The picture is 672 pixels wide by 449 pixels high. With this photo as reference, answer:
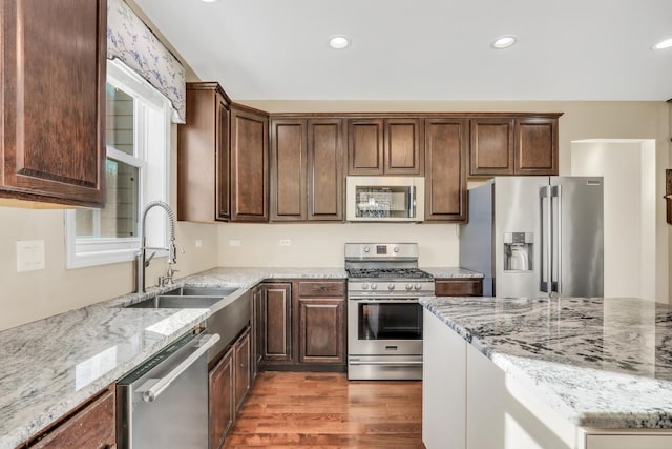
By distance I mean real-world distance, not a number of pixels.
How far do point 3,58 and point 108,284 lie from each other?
1.26 m

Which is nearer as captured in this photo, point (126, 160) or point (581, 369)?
point (581, 369)

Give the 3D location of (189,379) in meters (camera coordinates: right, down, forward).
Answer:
(-0.60, 0.63, 1.36)

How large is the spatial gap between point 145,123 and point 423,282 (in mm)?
2502

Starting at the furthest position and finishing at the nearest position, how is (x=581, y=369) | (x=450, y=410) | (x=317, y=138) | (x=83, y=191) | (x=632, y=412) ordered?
(x=317, y=138) → (x=450, y=410) → (x=83, y=191) → (x=581, y=369) → (x=632, y=412)

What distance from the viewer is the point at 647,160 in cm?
358

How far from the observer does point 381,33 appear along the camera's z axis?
2332 mm

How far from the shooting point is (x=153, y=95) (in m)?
2.23

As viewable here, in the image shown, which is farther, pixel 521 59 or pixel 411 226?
pixel 411 226

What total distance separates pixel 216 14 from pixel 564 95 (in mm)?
3339

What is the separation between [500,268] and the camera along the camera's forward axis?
275cm

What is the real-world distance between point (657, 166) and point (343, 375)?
152 inches

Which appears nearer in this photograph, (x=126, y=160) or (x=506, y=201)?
(x=126, y=160)

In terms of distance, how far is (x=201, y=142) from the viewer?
2.65m

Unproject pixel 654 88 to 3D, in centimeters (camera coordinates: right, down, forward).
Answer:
(312, -133, 326)

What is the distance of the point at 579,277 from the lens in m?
2.72

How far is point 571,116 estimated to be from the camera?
3551mm

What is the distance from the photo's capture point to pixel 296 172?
325 centimetres

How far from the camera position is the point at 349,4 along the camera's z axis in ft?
6.66

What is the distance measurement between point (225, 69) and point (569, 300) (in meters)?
3.00

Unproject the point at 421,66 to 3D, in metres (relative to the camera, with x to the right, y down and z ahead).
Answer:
(0.72, -1.33, 2.81)

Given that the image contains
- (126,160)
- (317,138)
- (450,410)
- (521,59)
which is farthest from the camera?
(317,138)

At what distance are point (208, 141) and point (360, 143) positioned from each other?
4.60 ft
